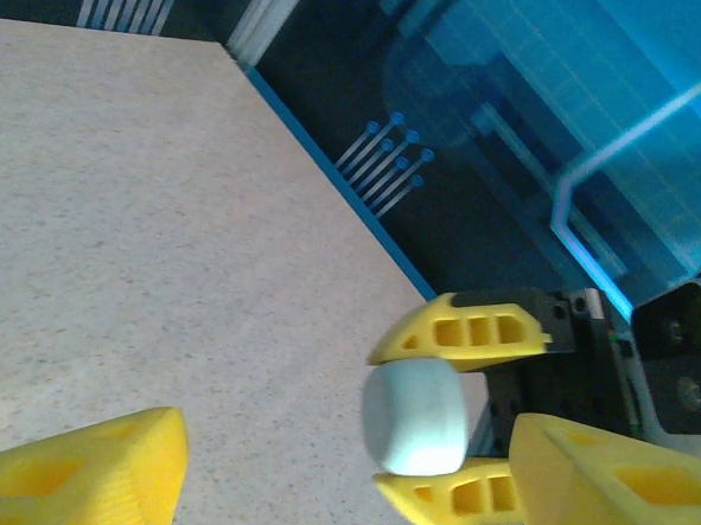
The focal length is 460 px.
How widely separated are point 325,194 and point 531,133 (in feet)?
0.98

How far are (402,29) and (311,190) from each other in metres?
0.26

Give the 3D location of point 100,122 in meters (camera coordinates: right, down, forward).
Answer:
(-0.269, -0.150, 0.488)

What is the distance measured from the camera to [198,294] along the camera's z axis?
44.6cm

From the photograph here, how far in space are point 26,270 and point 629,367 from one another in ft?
1.32

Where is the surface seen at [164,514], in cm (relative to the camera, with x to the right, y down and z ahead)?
(-3.3, 4.5, 8.0)

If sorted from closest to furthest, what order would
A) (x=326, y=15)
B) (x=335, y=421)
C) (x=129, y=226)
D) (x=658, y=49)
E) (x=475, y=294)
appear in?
(x=475, y=294), (x=129, y=226), (x=335, y=421), (x=658, y=49), (x=326, y=15)

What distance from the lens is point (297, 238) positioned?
23.39 inches

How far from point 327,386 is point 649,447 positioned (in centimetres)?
43.3

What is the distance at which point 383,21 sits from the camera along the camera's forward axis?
0.67m

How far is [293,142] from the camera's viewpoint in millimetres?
721

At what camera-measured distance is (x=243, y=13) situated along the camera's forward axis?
2.395ft

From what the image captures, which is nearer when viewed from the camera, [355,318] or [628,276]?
[355,318]

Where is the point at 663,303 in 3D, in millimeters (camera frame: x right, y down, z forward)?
(99, 13, 147)

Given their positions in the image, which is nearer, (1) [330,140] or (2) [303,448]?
(2) [303,448]

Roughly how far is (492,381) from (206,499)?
24.7cm

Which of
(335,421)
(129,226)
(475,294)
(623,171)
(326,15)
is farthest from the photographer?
(326,15)

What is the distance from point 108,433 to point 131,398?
31.4cm

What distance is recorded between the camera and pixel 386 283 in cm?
66.9

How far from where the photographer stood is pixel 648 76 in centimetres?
54.7

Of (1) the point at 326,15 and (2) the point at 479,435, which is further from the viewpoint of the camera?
(1) the point at 326,15

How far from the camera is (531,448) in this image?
83 millimetres

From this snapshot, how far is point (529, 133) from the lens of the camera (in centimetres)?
62.4
